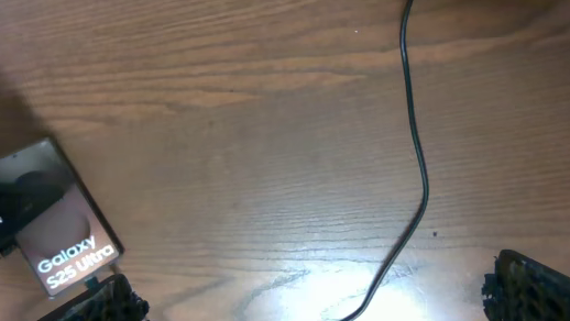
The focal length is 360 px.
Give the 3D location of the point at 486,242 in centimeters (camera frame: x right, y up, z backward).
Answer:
(18.0, -7.3, -30.9)

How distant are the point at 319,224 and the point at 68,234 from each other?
0.889 ft

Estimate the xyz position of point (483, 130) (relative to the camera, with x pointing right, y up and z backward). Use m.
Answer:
(0.174, 0.027, -0.304)

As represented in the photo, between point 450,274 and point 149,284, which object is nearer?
point 450,274

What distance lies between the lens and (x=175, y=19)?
375mm

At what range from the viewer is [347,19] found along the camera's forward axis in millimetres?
330

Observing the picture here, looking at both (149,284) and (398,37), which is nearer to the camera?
(398,37)

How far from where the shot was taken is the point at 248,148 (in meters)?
0.362

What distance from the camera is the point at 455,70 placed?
308mm

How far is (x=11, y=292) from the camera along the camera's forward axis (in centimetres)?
45.5

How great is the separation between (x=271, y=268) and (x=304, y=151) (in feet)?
0.409

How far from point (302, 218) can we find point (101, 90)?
263 mm

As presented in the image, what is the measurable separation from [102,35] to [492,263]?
45.7 centimetres

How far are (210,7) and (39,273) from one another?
12.85 inches

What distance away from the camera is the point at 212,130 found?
371mm

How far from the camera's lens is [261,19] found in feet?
1.153

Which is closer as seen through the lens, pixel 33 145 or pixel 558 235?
pixel 558 235

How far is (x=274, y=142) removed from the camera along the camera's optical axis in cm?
35.5

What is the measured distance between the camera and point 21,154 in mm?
405

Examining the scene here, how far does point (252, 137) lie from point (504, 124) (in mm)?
231

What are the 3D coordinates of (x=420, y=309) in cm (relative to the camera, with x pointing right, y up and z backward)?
(12.8, -14.0, -32.7)
